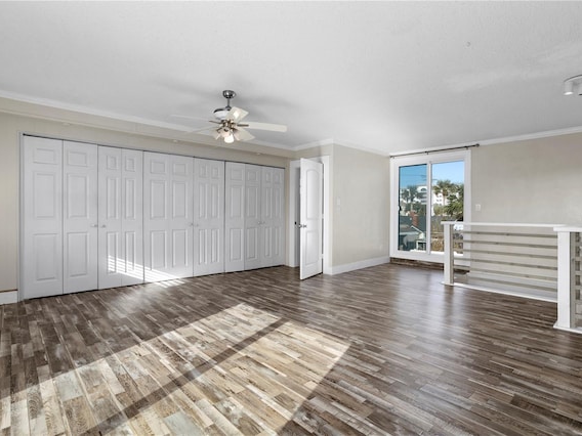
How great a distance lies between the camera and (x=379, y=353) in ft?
8.62

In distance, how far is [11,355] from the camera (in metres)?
2.57

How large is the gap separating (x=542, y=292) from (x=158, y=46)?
6.20 metres

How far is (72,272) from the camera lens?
14.6 feet

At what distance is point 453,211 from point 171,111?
5.59 metres

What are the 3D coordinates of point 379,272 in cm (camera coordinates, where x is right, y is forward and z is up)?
(171, 616, -106)

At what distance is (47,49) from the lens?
2.74 metres

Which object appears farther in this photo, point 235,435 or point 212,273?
point 212,273

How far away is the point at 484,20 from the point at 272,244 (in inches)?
203

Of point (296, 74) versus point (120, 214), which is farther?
point (120, 214)

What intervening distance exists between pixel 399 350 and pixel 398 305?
4.51 feet

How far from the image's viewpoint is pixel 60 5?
213cm

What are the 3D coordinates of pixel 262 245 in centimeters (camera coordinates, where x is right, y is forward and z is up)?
(-58, 654, -56)

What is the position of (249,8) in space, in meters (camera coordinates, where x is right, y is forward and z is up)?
(-0.28, 2.13, 1.40)

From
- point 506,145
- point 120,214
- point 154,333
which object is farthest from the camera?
point 506,145

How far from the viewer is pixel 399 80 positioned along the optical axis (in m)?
3.27

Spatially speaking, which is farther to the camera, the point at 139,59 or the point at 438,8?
the point at 139,59

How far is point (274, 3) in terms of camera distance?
208 centimetres

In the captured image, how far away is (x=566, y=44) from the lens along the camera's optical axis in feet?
8.37

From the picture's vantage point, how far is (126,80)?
11.0 feet

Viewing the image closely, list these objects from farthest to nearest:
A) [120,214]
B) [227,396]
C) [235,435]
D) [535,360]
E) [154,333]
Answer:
[120,214], [154,333], [535,360], [227,396], [235,435]

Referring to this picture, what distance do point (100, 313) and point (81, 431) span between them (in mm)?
2182

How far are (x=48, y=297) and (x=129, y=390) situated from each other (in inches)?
122
